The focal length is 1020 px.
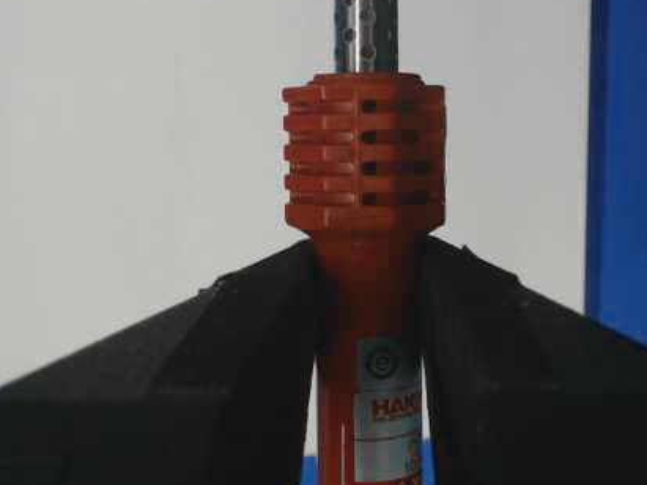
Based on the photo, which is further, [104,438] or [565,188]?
[565,188]

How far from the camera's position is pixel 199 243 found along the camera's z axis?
0.370 metres

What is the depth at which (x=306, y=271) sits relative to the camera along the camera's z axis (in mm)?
140

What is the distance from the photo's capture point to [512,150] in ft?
1.208

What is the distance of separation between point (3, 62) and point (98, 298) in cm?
9.0

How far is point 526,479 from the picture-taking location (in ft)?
0.242

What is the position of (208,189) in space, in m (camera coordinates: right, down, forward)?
(-0.040, -0.019, 0.363)

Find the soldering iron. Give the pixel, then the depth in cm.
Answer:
(366, 235), 14.8 cm

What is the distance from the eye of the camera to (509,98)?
360mm

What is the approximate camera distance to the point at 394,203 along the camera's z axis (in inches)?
5.80

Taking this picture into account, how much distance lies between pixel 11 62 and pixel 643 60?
0.217m

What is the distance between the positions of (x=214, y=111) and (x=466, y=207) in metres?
0.098

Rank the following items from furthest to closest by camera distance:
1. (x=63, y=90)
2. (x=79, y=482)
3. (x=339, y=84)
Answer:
(x=63, y=90), (x=339, y=84), (x=79, y=482)

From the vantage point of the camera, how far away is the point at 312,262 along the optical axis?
0.489 ft

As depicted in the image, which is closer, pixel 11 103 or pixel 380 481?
pixel 380 481

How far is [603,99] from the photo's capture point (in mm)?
363

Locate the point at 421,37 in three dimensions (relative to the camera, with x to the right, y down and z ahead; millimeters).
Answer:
(33, -71, 349)

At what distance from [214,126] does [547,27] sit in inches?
4.74
